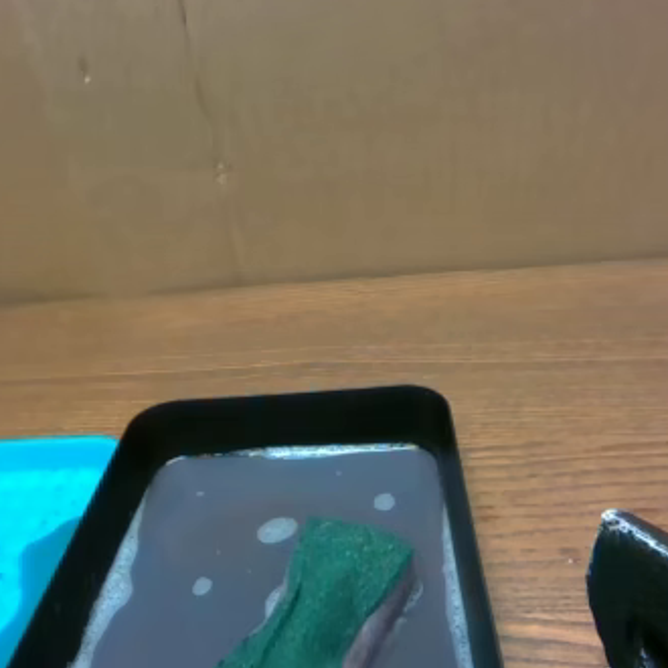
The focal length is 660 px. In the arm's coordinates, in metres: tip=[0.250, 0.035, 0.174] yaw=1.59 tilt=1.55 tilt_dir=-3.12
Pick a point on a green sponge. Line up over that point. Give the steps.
Green sponge: pixel (324, 630)
Going straight down, the gripper lands: below the image
Offset right in the image ≈ -0.005 m
Offset up in the image ≈ 0.120 m
Image right, in the arm's axes = (cos(yaw), sin(yaw)) = (cos(1.59), sin(1.59)) = (-0.019, 1.000)
Image up, in the arm's axes = (-sin(yaw), cos(yaw)) = (-1.000, -0.019)
Move = offset right * image right + offset up * image up = -0.005 * (-0.019, 1.000) + 0.120 * (-1.000, -0.019) = (-0.120, -0.007) m
New position = tip + move = (0.250, 0.035) + (-0.120, -0.007) = (0.130, 0.028) m
Distance to move = sqrt((-0.120)^2 + (-0.007)^2) = 0.120 m
Lined up before moving (within 0.02 m)? 0.120 >= 0.02, so no
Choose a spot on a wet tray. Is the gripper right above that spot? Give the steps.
Wet tray: pixel (243, 466)
Going straight down, the gripper lands: below the image
Offset right in the image ≈ -0.046 m
Offset up in the image ≈ 0.245 m
Image right, in the arm's axes = (cos(yaw), sin(yaw)) = (cos(1.59), sin(1.59)) = (-0.019, 1.000)
Image up, in the arm's axes = (-sin(yaw), cos(yaw)) = (-1.000, -0.019)
Move = offset right * image right + offset up * image up = -0.046 * (-0.019, 1.000) + 0.245 * (-1.000, -0.019) = (-0.244, -0.051) m
New position = tip + move = (0.250, 0.035) + (-0.244, -0.051) = (0.006, -0.016) m
Distance to move = sqrt((-0.244)^2 + (-0.051)^2) = 0.249 m
Lined up (within 0.02 m)? 0.249 >= 0.02, so no
